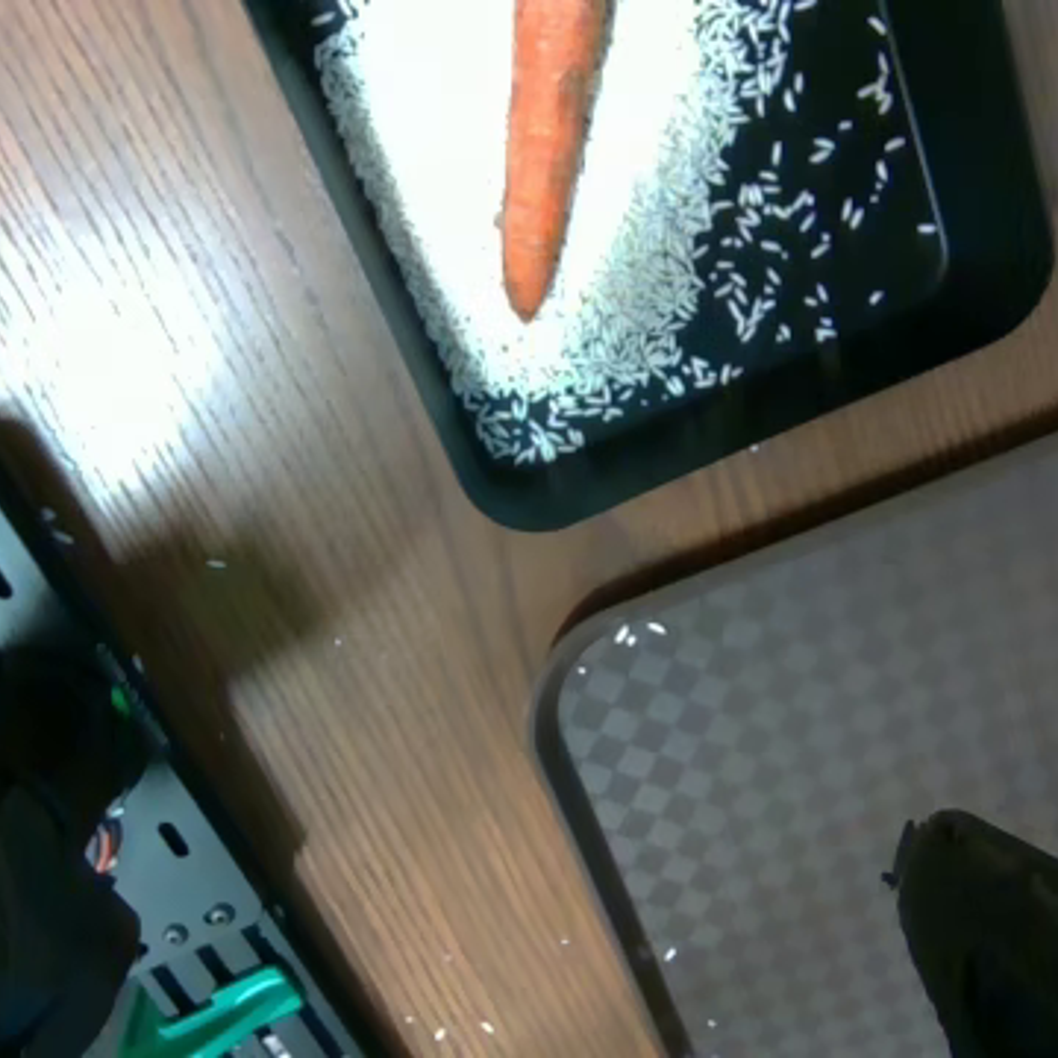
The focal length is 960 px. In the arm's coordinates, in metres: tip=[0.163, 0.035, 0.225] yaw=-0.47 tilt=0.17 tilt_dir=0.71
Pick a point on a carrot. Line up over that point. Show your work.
Carrot: pixel (536, 248)
Where the gripper would land: (400, 420)
Offset right in the image ≈ 0.041 m
Offset up in the image ≈ 0.057 m
Image right, in the arm's axes = (cos(yaw), sin(yaw)) = (cos(-0.47), sin(-0.47)) = (0.892, -0.453)
Image up, in the arm's axes = (-sin(yaw), cos(yaw)) = (0.453, 0.892)
Move = offset right * image right + offset up * image up = 0.041 * (0.892, -0.453) + 0.057 * (0.453, 0.892) = (0.062, 0.032) m
New position = tip + move = (0.163, 0.035) + (0.062, 0.032) = (0.225, 0.067) m
Distance to move = sqrt(0.062^2 + 0.032^2) = 0.070 m
Lined up to begin with (within 0.02 m)? 0.070 >= 0.02, so no
